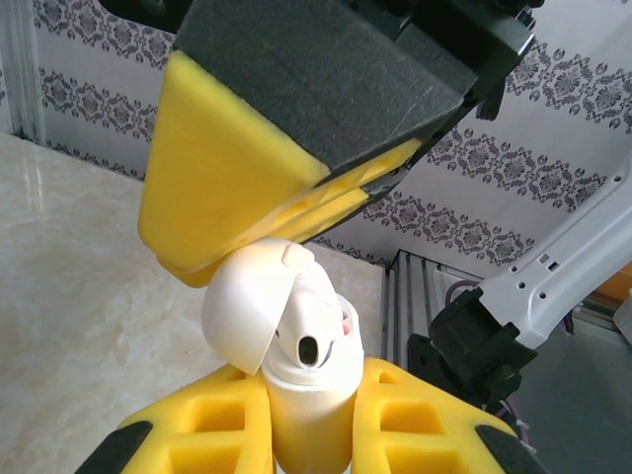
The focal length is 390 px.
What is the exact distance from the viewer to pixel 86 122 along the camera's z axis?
0.71 m

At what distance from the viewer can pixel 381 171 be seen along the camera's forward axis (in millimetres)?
92

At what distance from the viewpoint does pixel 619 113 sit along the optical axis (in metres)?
0.54

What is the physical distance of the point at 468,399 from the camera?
37.7 cm

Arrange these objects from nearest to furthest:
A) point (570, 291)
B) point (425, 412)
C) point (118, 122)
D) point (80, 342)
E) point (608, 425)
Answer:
1. point (425, 412)
2. point (570, 291)
3. point (80, 342)
4. point (608, 425)
5. point (118, 122)

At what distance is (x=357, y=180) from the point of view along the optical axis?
0.09 m

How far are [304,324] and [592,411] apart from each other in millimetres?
612

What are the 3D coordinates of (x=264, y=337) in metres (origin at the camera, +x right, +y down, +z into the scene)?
(-0.008, 0.017, 0.069)

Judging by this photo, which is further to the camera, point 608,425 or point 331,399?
point 608,425

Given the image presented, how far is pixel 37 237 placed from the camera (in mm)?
487

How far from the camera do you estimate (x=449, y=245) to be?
69.0cm

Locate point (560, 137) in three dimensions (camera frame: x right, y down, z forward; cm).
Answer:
(37.1, -15.1, 56.7)

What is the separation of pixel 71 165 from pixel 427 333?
24.57 inches

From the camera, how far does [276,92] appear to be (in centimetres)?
7.0

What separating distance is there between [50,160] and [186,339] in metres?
0.43

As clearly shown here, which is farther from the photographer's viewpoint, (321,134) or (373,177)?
(373,177)
